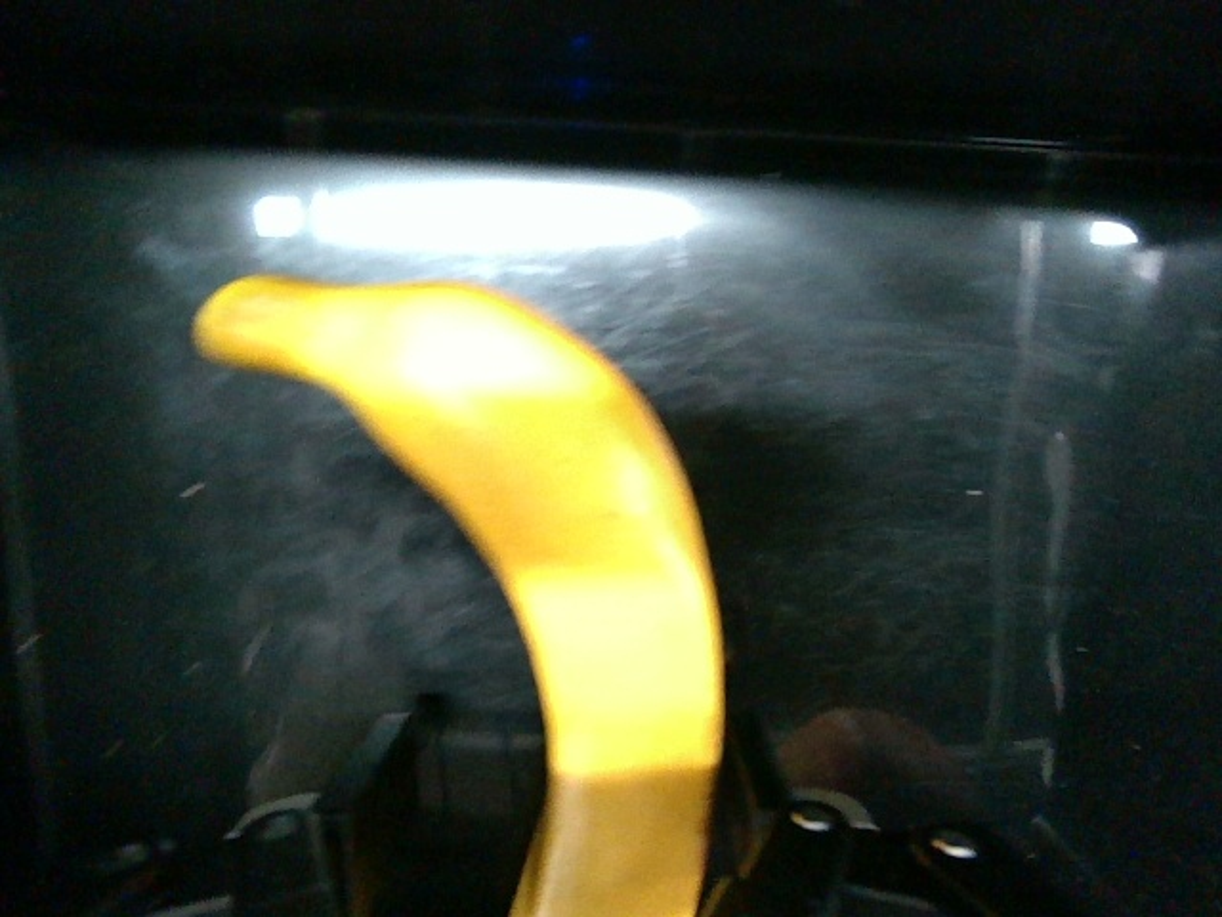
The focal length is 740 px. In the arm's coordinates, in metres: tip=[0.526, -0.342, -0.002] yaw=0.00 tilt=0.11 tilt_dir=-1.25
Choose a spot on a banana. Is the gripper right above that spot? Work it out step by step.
Banana: at (489, 402)
Going straight down, the gripper lands at: (570, 746)
Gap right in the image ~ -0.011 m
Gap up in the image ~ 0.080 m
Image right, in the arm's axes = (cos(yaw), sin(yaw)) = (cos(0.00), sin(0.00)) = (1.000, 0.000)
Image up, in the arm's axes = (-sin(yaw), cos(yaw)) = (0.000, 1.000)
Move = gap right * image right + gap up * image up = -0.011 * (1.000, 0.000) + 0.080 * (0.000, 1.000) = (-0.011, 0.080) m
Target = tip + move = (0.526, -0.342) + (-0.011, 0.080) = (0.515, -0.262) m
Distance to move = sqrt((-0.011)**2 + 0.080**2) = 0.081 m
Lined up (within 0.02 m)? 0.081 >= 0.02, so no
